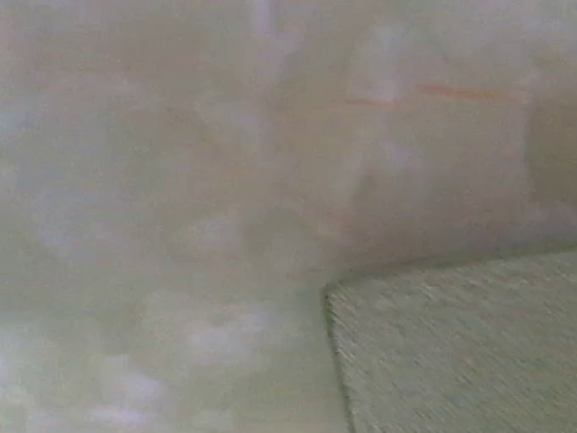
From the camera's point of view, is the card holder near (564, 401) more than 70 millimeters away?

yep

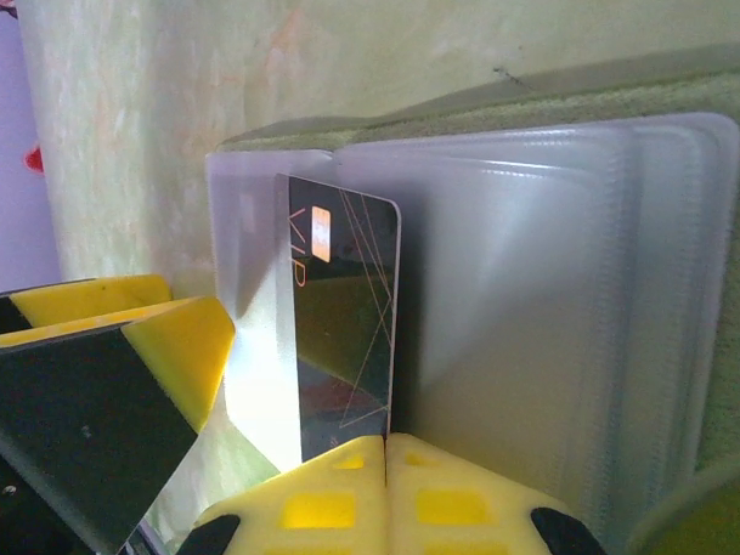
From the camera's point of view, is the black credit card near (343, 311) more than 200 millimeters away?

nope

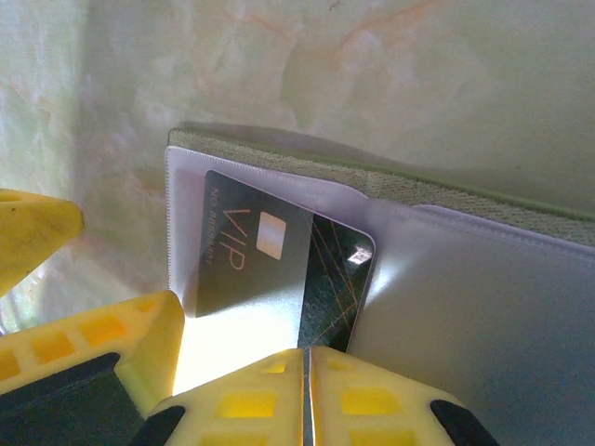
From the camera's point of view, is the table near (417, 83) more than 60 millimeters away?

yep

